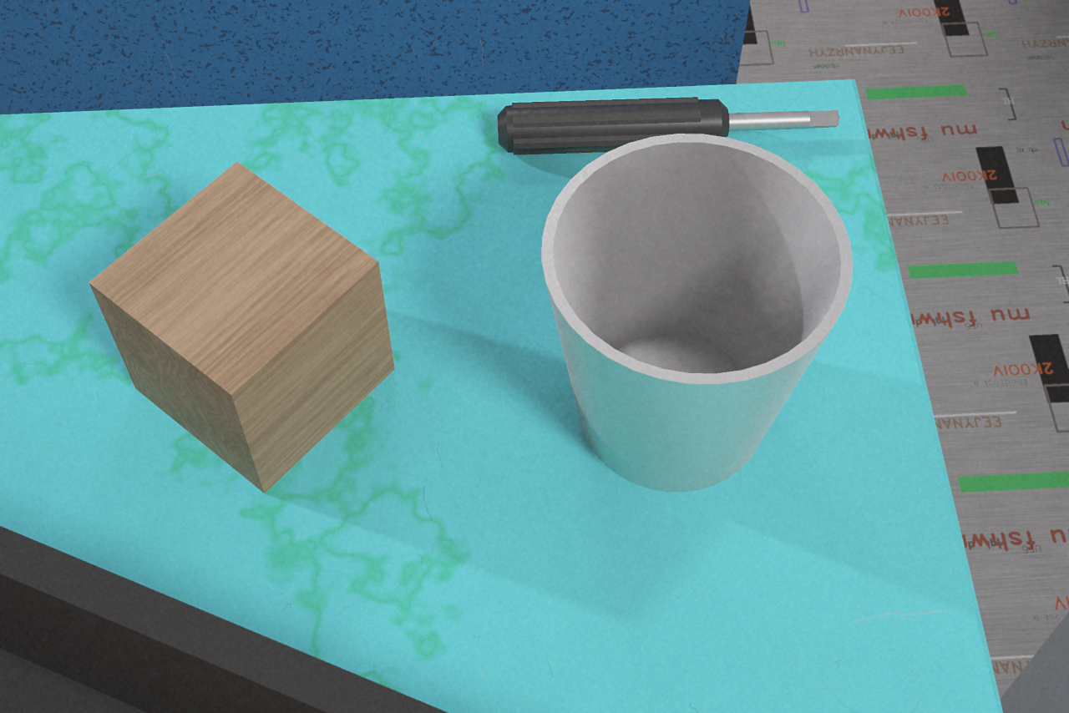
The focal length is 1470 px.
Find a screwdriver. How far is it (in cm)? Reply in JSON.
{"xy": [632, 123], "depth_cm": 48.5}
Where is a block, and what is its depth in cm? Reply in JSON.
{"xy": [249, 323], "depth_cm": 39.3}
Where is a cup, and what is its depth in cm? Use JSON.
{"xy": [690, 300], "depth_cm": 44.1}
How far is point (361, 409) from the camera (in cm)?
44.4
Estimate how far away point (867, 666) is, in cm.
40.0
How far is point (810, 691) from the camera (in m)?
0.40
